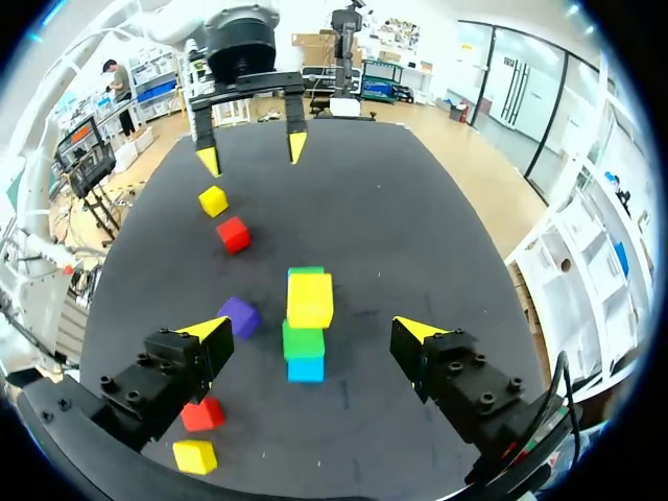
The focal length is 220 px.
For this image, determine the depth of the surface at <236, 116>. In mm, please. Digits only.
2404
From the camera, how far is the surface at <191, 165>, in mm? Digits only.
406
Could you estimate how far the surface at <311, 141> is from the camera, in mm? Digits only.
462
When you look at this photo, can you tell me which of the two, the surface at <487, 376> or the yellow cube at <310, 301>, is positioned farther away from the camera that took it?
yellow cube at <310, 301>
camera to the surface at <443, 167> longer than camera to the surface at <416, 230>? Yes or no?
yes
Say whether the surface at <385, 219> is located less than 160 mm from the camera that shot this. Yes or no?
no
